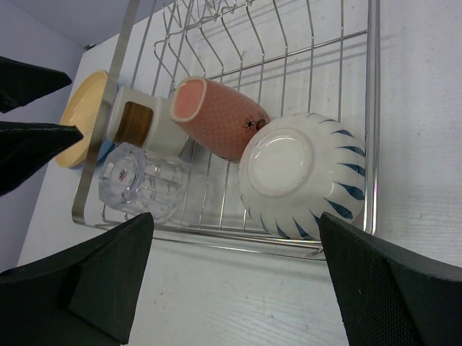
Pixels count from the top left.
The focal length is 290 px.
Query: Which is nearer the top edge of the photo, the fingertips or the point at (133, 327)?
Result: The fingertips
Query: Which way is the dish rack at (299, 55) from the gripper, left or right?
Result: Right
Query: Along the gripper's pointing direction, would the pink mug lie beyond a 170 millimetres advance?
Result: No
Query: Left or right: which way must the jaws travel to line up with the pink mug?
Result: Left
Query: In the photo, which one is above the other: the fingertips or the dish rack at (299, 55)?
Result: The dish rack at (299, 55)
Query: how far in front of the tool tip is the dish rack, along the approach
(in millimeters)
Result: 240 millimetres
